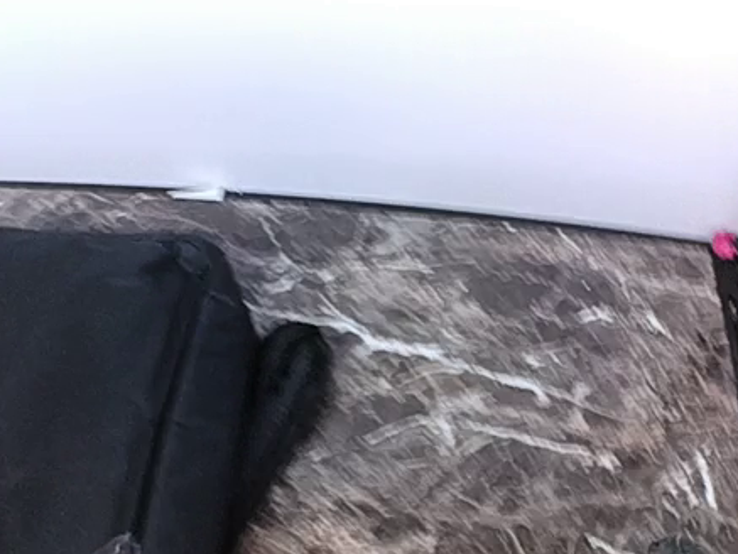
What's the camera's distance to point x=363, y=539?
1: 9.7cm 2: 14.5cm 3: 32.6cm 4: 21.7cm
3: 32.6cm
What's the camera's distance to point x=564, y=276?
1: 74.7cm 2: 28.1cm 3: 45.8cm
3: 45.8cm
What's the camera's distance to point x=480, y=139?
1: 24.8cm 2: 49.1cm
2: 49.1cm
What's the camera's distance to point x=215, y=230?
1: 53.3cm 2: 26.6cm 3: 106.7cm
1: 53.3cm
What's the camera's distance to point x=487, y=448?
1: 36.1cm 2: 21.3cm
1: 36.1cm
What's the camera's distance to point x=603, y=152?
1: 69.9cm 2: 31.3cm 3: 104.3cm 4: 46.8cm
4: 46.8cm
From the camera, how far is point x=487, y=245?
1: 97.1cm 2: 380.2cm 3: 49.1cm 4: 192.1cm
3: 49.1cm
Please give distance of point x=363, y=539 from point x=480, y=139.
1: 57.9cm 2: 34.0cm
2: 34.0cm
